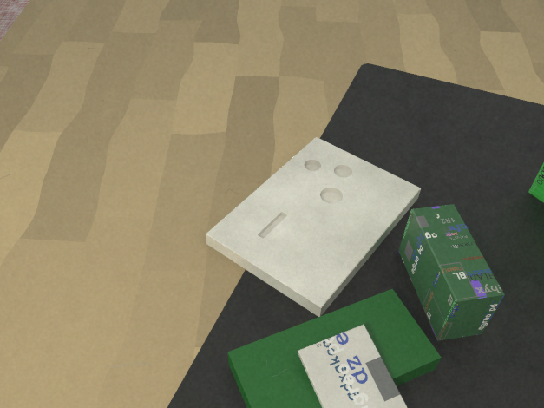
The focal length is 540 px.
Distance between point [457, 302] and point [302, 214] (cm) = 13 centimeters
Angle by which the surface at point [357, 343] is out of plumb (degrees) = 78 deg
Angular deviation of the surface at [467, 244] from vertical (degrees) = 90 deg
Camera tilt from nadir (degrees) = 44 deg
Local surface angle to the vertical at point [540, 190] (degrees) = 0 deg
